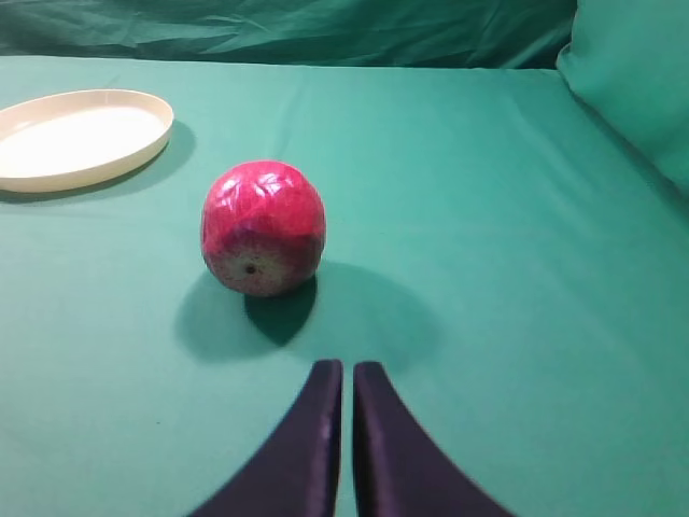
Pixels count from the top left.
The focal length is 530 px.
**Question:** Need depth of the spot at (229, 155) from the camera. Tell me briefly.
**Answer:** It's about 20 inches away.

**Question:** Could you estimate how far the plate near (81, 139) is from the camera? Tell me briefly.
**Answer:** The camera is 20 inches from the plate near (81, 139).

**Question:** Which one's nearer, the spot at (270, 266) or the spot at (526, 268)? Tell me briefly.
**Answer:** The spot at (270, 266), it seems.

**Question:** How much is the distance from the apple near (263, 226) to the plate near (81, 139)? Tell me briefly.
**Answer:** I'd say 13 inches.

